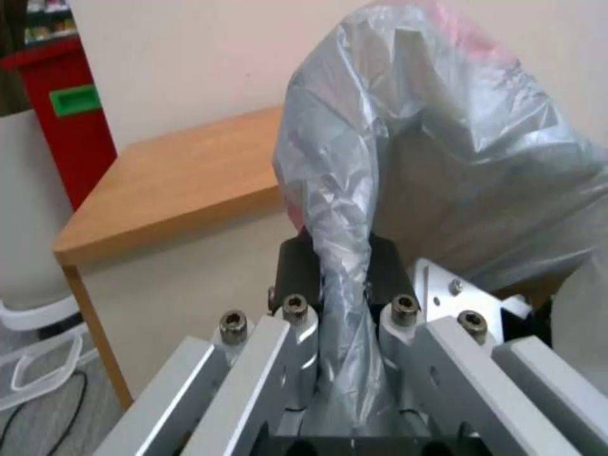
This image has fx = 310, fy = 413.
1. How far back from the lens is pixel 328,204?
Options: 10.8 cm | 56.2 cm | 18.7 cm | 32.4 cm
10.8 cm
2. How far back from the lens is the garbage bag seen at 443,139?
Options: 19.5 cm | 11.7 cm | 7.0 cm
11.7 cm
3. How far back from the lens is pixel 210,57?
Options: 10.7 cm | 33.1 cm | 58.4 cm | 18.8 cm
58.4 cm
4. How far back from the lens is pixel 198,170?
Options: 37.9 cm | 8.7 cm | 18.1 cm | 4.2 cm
37.9 cm
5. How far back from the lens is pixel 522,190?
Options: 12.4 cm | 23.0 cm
12.4 cm
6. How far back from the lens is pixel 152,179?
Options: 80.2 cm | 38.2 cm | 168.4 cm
38.2 cm
